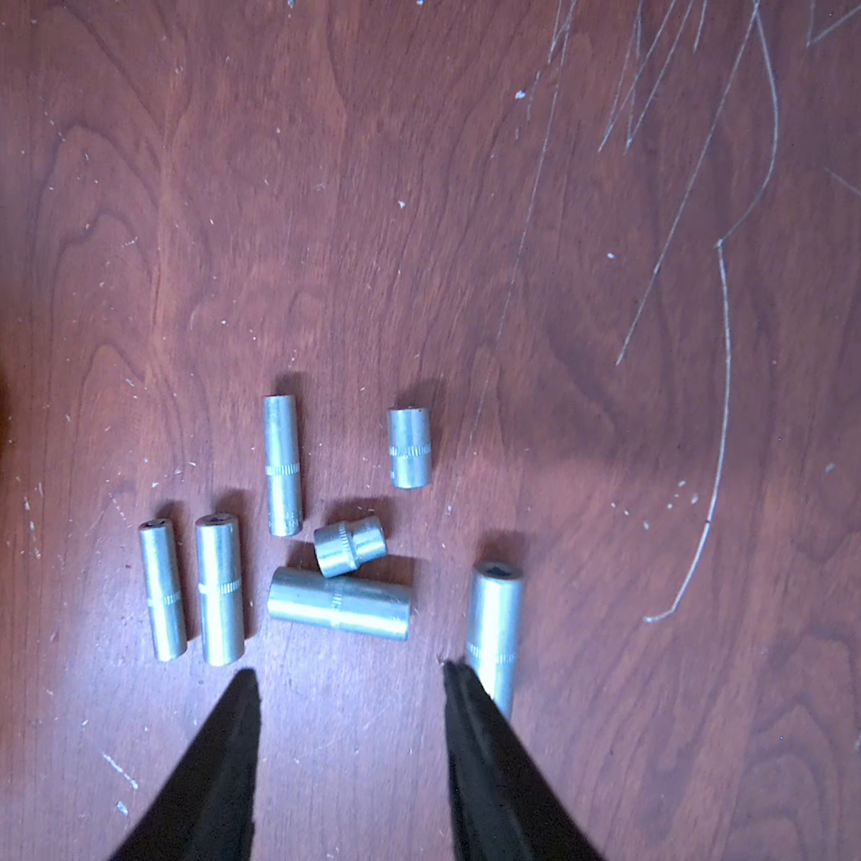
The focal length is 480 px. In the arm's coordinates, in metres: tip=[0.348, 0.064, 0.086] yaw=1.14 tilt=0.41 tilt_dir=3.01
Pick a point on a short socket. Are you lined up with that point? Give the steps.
Short socket: pixel (350, 545)
Spot straight below the gripper: (393, 563)
Error right in the picture ~ -0.013 m
Error up in the picture ~ 0.009 m
Picture right, in the arm's axes = (cos(yaw), sin(yaw)) = (cos(1.14), sin(1.14)) = (0.418, 0.909)
Picture up, in the arm's axes = (-sin(yaw), cos(yaw)) = (-0.909, 0.418)
Move = error right * picture right + error up * picture up = -0.013 * (0.418, 0.909) + 0.009 * (-0.909, 0.418) = (-0.014, -0.008) m
New position = tip + move = (0.348, 0.064) + (-0.014, -0.008) = (0.334, 0.056) m
Length of the move = sqrt((-0.014)**2 + (-0.008)**2) = 0.016 m
Lined up (within 0.02 m)? 0.016 < 0.02, so yes
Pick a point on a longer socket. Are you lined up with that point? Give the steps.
Longer socket: pixel (278, 407)
Spot straight below the gripper: (393, 563)
Error right in the picture ~ -0.038 m
Error up in the picture ~ 0.051 m
Picture right, in the arm's axes = (cos(yaw), sin(yaw)) = (cos(1.14), sin(1.14)) = (0.418, 0.909)
Picture up, in the arm's axes = (-sin(yaw), cos(yaw)) = (-0.909, 0.418)
Move = error right * picture right + error up * picture up = -0.038 * (0.418, 0.909) + 0.051 * (-0.909, 0.418) = (-0.062, -0.013) m
New position = tip + move = (0.348, 0.064) + (-0.062, -0.013) = (0.286, 0.051) m
Length of the move = sqrt((-0.062)**2 + (-0.013)**2) = 0.063 m
Lined up (within 0.02 m)? 0.063 >= 0.02, so no
